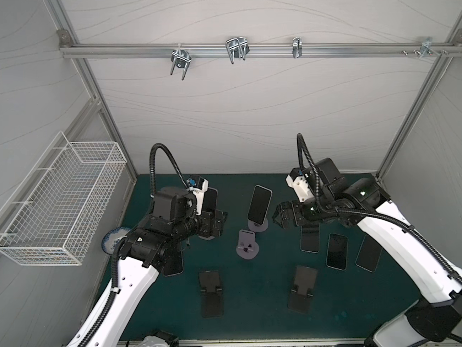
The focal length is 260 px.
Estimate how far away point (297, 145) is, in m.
0.576
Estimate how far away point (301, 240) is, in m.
1.008
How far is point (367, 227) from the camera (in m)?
0.483
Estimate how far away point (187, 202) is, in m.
0.546
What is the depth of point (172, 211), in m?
0.518
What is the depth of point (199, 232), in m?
0.636
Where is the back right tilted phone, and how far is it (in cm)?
(336, 257), 95.6 cm
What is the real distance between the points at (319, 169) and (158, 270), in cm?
37.2
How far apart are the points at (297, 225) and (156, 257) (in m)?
0.326
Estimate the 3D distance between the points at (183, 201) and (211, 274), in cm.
35.4
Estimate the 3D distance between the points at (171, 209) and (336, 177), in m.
0.343
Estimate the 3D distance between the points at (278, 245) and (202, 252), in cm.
28.9
